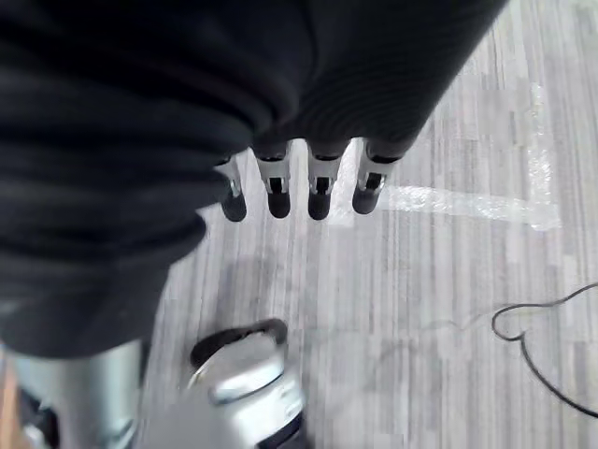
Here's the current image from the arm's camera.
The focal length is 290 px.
Measure the spot at [57, 210] to the spot at [336, 361], straight line. Answer in centimetres.
61.3 centimetres
From this vantage point, how far off is the spot at [57, 210]? Answer in centimetres.
7.1 centimetres
Which has the larger depth value, the spot at [312, 234] or the spot at [197, 194]?
the spot at [312, 234]
